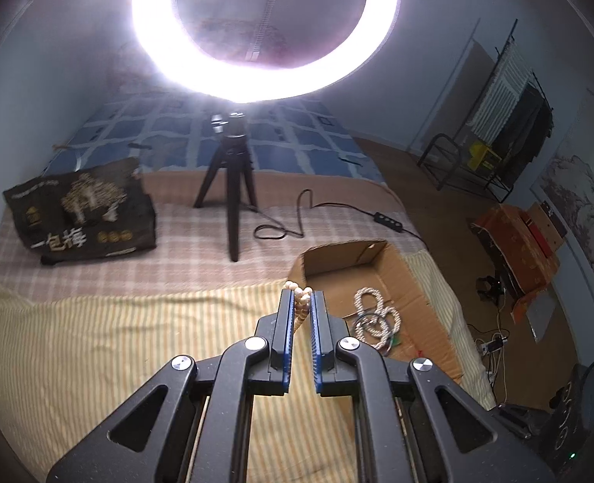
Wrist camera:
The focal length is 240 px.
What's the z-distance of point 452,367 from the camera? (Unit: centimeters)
25.3
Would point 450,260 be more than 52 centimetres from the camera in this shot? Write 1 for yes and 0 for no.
1
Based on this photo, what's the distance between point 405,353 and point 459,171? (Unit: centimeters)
249.5
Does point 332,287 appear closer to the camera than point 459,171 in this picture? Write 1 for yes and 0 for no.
1
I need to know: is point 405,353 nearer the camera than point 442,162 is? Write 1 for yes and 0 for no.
1
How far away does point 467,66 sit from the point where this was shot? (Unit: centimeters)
121.8
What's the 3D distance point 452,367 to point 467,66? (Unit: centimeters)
230.6
